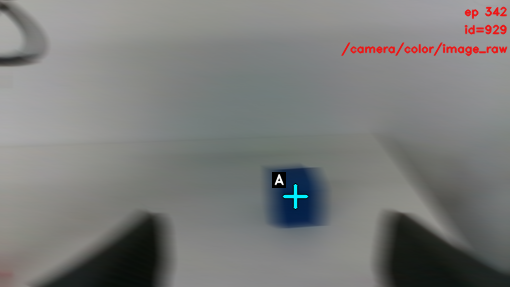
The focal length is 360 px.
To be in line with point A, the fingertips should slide 3.6 cm to the right.
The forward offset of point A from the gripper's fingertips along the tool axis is 25.0 cm.
